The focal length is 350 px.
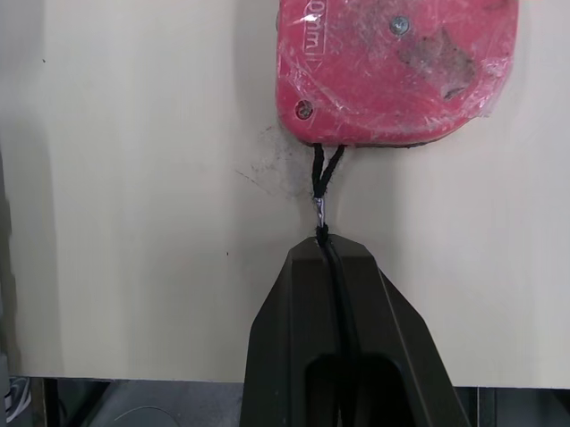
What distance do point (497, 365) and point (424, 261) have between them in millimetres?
35

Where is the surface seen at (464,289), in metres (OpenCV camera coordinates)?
(0.050, 0.021, 0.097)

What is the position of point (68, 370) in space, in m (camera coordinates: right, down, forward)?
(-0.068, 0.049, 0.109)

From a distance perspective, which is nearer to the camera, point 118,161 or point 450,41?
point 450,41

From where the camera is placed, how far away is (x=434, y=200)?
9.6 centimetres

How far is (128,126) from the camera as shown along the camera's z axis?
10.6cm

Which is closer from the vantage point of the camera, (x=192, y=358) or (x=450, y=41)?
(x=450, y=41)

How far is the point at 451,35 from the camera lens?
0.084m

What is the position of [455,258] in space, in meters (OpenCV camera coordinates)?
(0.047, 0.012, 0.097)

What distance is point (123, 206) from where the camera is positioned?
107 mm

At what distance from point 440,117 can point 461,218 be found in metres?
0.029

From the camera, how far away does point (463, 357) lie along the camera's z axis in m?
0.097

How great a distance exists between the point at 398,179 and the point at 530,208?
0.036 meters

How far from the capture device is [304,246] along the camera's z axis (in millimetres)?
96

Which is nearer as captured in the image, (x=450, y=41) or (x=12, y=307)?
(x=450, y=41)

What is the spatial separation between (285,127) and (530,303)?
0.083 meters

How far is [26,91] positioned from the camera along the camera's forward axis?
10.8 centimetres

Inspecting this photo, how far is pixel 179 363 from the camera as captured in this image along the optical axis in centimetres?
10.6

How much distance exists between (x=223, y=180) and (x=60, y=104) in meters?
0.056

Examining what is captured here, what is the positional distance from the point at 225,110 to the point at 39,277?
7.7cm

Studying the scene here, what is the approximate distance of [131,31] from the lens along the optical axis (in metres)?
0.105
